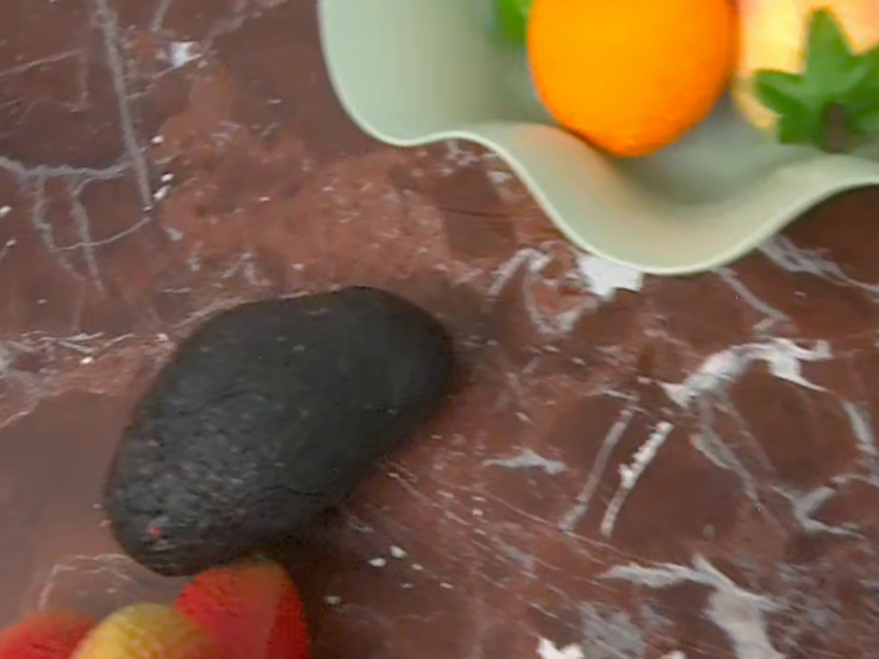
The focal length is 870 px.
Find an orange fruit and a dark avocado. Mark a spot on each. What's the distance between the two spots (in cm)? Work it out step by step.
Orange fruit: at (636, 7), depth ≈ 20.1 cm
Dark avocado: at (292, 393), depth ≈ 20.3 cm
Offset in the image plane ≈ 11.5 cm
Depth offset = 20.3 - 20.1 = 0.2 cm
Total distance = sqrt(offset in the image plane^2 + depth offset^2) = sqrt(11.5^2 + 0.2^2) = 11.5 cm
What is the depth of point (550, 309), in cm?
24.6
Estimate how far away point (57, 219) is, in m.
0.292
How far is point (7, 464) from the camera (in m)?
0.265
